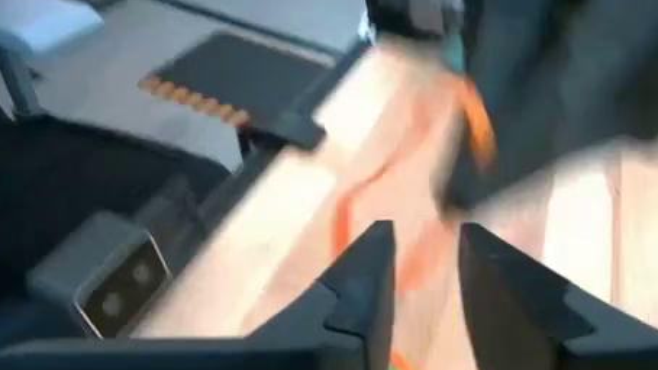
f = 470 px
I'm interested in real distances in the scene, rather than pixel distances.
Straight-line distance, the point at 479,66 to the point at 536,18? 2.4 centimeters
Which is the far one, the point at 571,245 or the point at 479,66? the point at 571,245
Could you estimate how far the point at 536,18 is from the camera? 12.9 centimeters
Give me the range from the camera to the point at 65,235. 54.3 centimeters
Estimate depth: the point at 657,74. 11.6 centimeters
